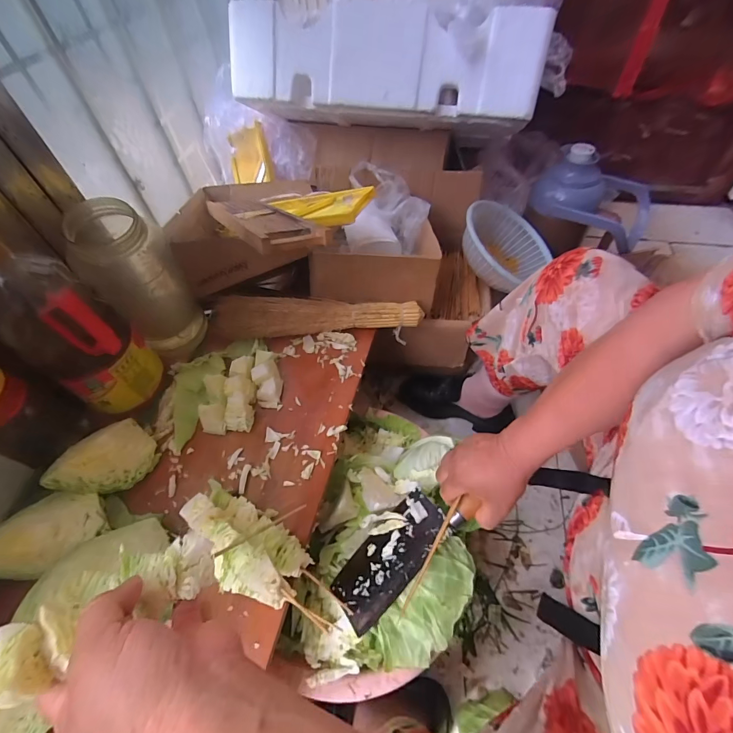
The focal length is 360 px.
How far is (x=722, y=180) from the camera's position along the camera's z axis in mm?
1185

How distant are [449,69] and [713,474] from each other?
2.565 feet

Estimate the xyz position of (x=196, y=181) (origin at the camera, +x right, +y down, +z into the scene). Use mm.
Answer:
(-381, -418, 793)

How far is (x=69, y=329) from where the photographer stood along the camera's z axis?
16.69 inches

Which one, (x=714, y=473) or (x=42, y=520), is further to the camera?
(x=42, y=520)

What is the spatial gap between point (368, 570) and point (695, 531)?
392 millimetres

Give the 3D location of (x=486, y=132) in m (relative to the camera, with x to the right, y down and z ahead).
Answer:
(0.281, -0.553, 0.817)

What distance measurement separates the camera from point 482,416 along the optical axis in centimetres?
77.9

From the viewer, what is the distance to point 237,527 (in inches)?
17.98

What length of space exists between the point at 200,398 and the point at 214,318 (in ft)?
0.441

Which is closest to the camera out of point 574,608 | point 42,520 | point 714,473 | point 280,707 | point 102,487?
point 714,473

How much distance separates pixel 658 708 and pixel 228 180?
1.039 metres

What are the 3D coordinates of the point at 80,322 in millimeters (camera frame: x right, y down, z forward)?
(-335, -54, 428)

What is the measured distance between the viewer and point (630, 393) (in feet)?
1.096

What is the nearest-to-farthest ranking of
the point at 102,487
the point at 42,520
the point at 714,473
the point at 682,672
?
1. the point at 682,672
2. the point at 714,473
3. the point at 42,520
4. the point at 102,487

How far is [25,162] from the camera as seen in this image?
44.0 cm

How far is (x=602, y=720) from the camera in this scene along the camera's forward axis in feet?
0.947

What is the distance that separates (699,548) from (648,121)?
151.9cm

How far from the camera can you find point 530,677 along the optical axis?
60.8cm

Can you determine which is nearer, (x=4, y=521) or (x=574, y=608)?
(x=574, y=608)

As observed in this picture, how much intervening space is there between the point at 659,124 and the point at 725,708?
1589mm

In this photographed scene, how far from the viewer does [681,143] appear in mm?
1150
